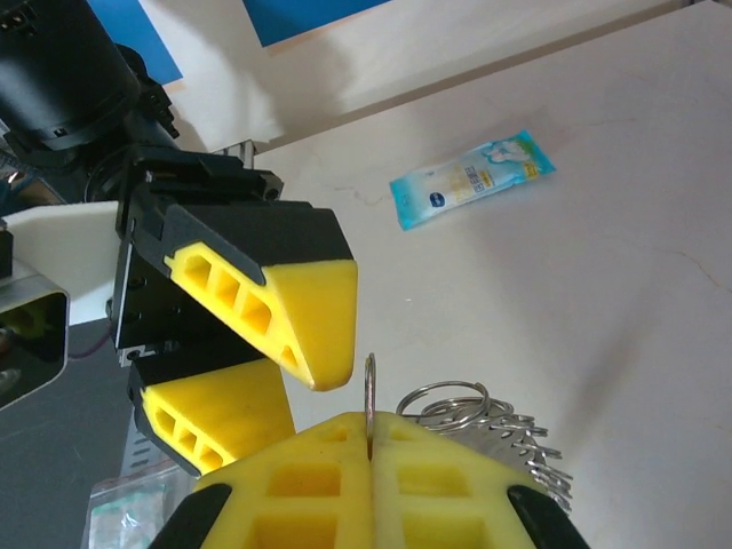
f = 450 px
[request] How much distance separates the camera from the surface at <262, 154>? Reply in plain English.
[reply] In camera coordinates, the surface at <262, 154> has a depth of 69.2 cm.
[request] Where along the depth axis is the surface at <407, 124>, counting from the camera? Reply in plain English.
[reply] The scene depth at the surface at <407, 124> is 63.9 cm.
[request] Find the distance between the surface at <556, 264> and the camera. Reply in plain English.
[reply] From the viewpoint of this photo, the surface at <556, 264> is 42.2 cm away.
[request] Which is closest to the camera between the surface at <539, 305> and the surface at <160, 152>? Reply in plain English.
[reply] Between the surface at <539, 305> and the surface at <160, 152>, the one more in the foreground is the surface at <160, 152>.
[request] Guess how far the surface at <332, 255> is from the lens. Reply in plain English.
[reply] The camera sees the surface at <332, 255> at a depth of 13.9 cm.
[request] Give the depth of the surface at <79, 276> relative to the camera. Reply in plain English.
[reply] The camera's distance to the surface at <79, 276> comes out to 15.3 cm.
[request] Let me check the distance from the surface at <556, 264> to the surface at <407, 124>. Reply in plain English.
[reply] The surface at <407, 124> lies at a distance from the surface at <556, 264> of about 32.1 cm.
